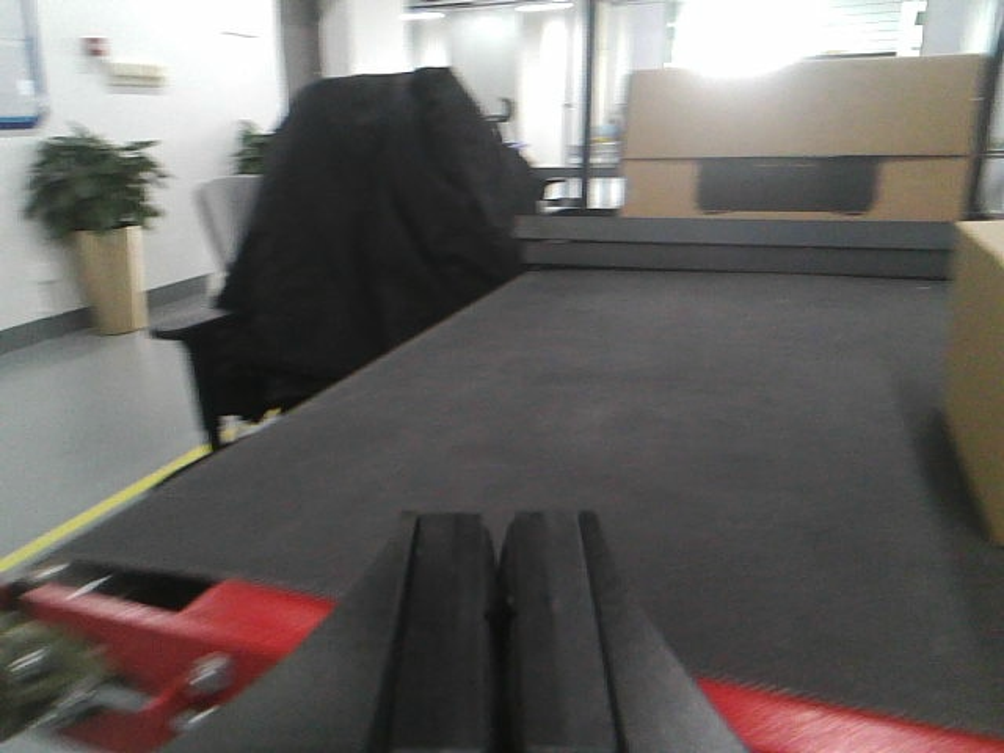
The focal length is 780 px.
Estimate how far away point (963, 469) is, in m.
0.532
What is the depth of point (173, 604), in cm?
42.1
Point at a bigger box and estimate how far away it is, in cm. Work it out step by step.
Location: (813, 140)
Opposite edges: (803, 61), (803, 218)
Size in the image = 218 - 61 = 157 px
True size ≈ 21.9 cm
Depth = focal length · true size / size in the image = 780 · 21.9 / 157 = 108.8 cm
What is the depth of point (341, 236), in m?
1.446
